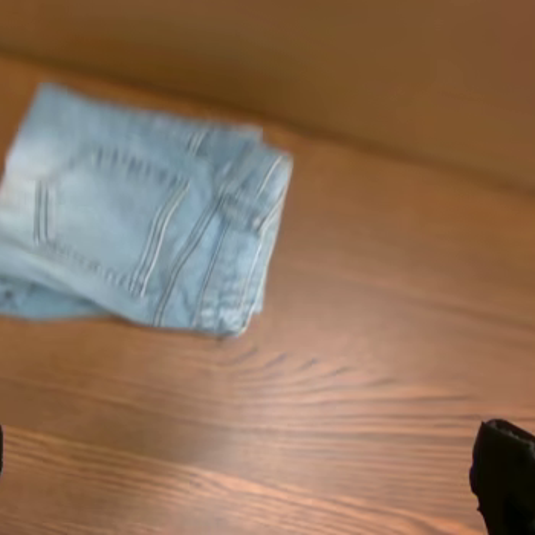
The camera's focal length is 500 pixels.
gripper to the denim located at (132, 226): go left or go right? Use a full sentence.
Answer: For alignment with the denim located at (132, 226), the direction of travel is left.
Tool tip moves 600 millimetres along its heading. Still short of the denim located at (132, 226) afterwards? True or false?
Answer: false
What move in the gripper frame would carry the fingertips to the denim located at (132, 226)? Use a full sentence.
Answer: The fingertips will meet the denim located at (132, 226) after a gripper-frame move of 103 millimetres left, 106 millimetres down and 367 millimetres forward.
